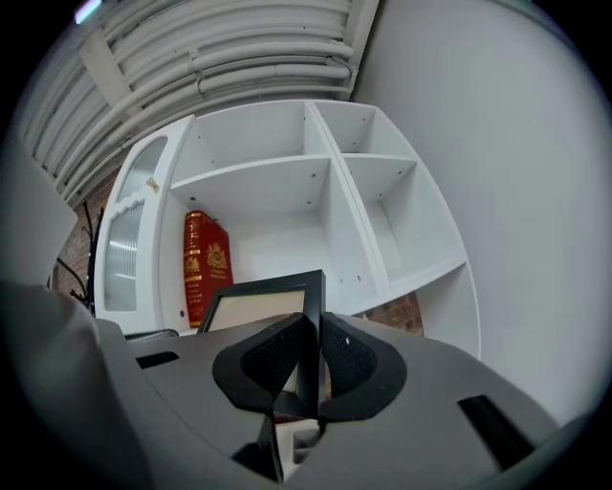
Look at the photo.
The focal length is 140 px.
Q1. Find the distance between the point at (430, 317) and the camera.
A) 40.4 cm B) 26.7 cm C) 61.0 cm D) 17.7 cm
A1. A

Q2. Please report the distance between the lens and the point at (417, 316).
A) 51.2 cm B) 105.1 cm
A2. A

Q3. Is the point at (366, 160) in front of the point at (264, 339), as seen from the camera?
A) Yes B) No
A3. B

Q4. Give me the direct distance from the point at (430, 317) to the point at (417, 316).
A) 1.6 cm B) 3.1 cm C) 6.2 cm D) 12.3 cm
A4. D

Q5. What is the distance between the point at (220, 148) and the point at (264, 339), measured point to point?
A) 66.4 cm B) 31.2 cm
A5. A

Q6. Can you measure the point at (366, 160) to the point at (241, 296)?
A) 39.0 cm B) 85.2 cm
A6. A

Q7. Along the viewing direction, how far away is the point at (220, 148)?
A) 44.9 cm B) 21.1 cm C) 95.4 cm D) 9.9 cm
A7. A

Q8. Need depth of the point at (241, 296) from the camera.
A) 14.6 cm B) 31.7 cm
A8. A

